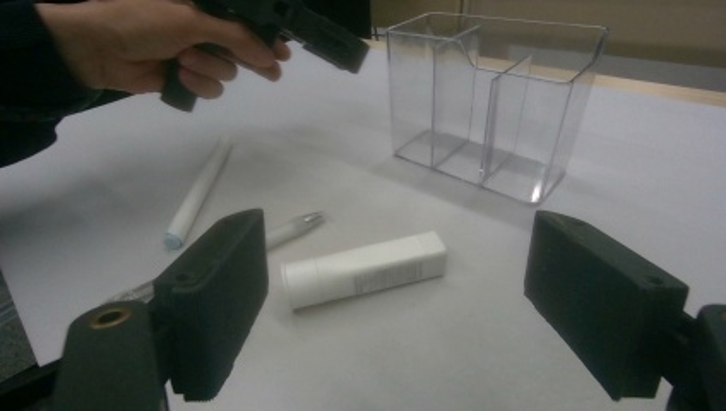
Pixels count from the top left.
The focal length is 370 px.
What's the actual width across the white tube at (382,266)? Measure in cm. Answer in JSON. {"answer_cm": 2.4}
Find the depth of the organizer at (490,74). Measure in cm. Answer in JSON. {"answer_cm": 22.3}
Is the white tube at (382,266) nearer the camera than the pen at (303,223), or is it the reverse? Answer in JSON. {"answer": "white tube"}
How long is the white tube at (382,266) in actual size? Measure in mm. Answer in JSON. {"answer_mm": 86}
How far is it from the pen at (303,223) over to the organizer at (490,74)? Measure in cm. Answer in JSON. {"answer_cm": 15.2}
